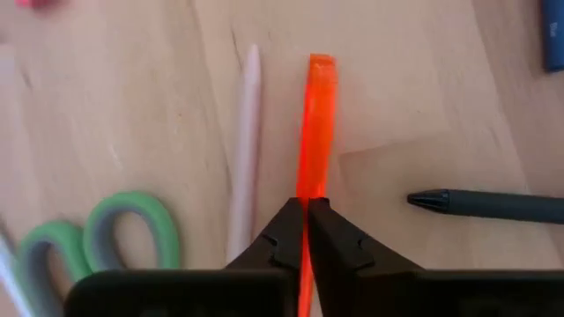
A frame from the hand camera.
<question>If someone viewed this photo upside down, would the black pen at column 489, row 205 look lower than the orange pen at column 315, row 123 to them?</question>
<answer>no</answer>
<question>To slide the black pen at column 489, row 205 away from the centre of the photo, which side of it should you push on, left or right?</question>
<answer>left</answer>
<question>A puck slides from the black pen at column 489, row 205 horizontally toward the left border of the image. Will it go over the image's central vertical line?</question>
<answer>yes</answer>
